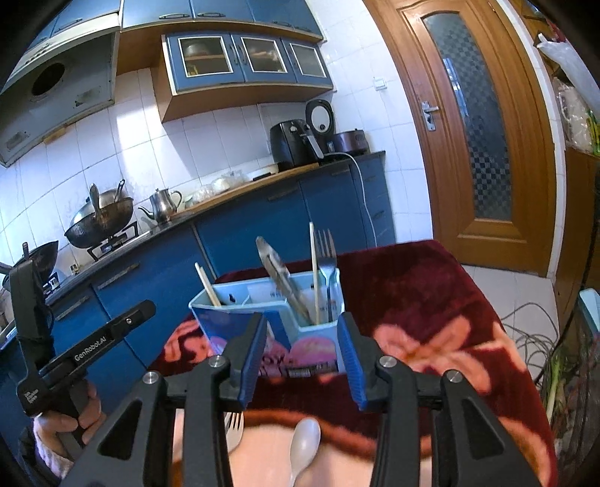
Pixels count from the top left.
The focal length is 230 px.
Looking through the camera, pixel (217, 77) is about 76 centimeters away.
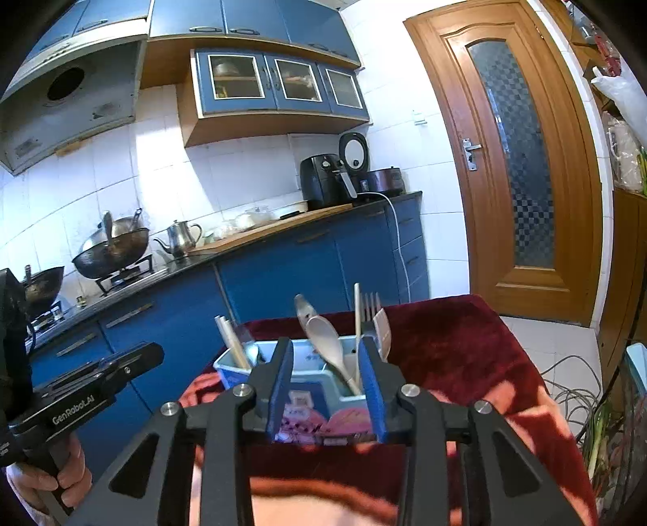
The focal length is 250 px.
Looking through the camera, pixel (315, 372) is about 22 centimeters away.
